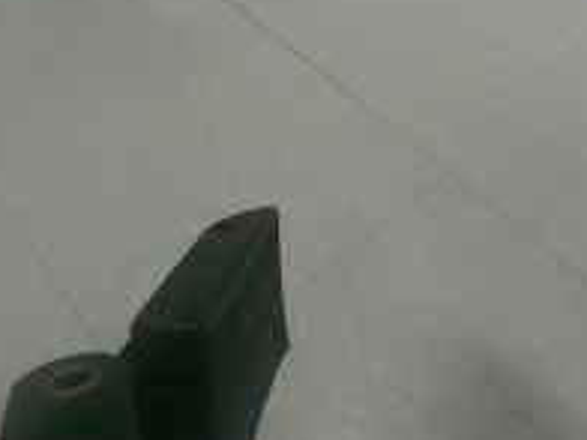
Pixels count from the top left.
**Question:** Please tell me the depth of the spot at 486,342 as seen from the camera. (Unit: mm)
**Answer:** About 144 mm.

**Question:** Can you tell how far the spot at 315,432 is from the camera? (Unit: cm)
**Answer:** The camera is 14.0 cm from the spot at 315,432.

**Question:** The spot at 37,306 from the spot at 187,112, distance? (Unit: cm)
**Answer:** Somewhere around 6.8 cm.

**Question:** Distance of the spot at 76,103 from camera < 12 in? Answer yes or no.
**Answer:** Yes

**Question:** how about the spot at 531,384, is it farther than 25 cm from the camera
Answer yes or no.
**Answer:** No

